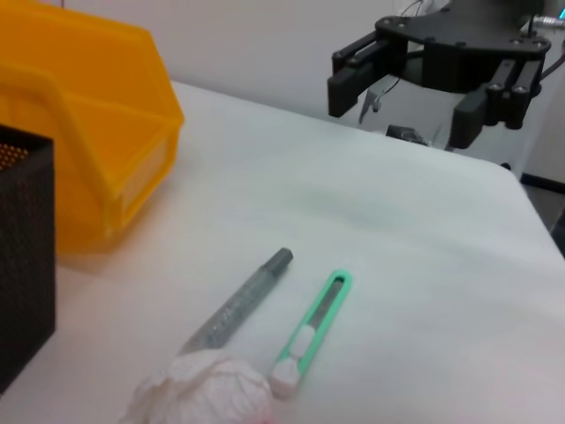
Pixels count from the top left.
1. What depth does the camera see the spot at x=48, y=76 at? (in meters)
0.271 m.
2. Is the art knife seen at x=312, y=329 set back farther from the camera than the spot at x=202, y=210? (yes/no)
No.
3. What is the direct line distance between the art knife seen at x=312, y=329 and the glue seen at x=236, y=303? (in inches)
1.9 in.
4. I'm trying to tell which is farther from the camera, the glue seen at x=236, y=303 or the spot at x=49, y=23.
The spot at x=49, y=23.
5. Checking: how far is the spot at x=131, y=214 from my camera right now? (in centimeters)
34.1 cm.
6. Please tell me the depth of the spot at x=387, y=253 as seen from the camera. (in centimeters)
42.4 cm.
